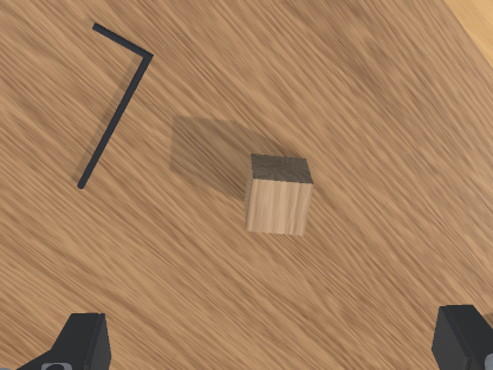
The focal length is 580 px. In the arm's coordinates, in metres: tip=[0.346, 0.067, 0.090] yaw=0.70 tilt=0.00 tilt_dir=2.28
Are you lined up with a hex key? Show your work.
Hex key: pixel (124, 99)
Going straight down, the gripper lands at: (251, 139)
Error right in the picture ≈ -0.059 m
Error up in the picture ≈ 0.022 m
Picture right, in the arm's axes = (cos(yaw), sin(yaw)) = (cos(0.70), sin(0.70)) = (0.765, 0.644)
Picture up, in the arm's axes = (-sin(yaw), cos(yaw)) = (-0.644, 0.765)
Move = error right × picture right + error up × picture up = -0.059 × (0.765, 0.644) + 0.022 × (-0.644, 0.765) = (-0.059, -0.021) m
New position = tip + move = (0.346, 0.067) + (-0.059, -0.021) = (0.287, 0.046) m
Distance to move = √((-0.059)² + (-0.021)²) = 0.063 m
Lined up (within 0.02 m)? 0.063 ≥ 0.02, so no
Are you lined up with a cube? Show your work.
Cube: pixel (277, 194)
Going straight down, the gripper lands at: (251, 139)
Error right in the picture ≈ 0.011 m
Error up in the picture ≈ -0.015 m
Picture right, in the arm's axes = (cos(yaw), sin(yaw)) = (cos(0.70), sin(0.70)) = (0.765, 0.644)
Picture up, in the arm's axes = (-sin(yaw), cos(yaw)) = (-0.644, 0.765)
Move = error right × picture right + error up × picture up = 0.011 × (0.765, 0.644) + (-0.015) × (-0.644, 0.765) = (0.018, -0.004) m
New position = tip + move = (0.346, 0.067) + (0.018, -0.004) = (0.364, 0.063) m
Distance to move = √(0.018² + (-0.004)²) = 0.018 m
Lined up (within 0.02 m)? 0.018 < 0.02, so yes
